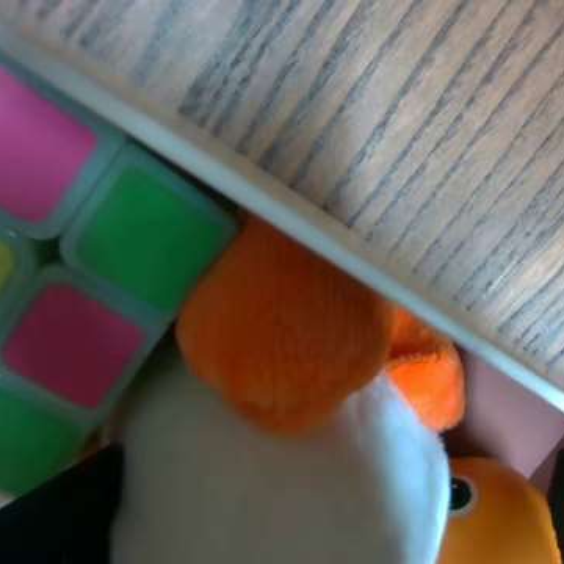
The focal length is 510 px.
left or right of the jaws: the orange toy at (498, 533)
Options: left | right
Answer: right
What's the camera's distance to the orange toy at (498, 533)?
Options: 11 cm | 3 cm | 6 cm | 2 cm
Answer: 11 cm
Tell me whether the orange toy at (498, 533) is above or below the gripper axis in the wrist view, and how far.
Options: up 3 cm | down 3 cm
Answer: down 3 cm
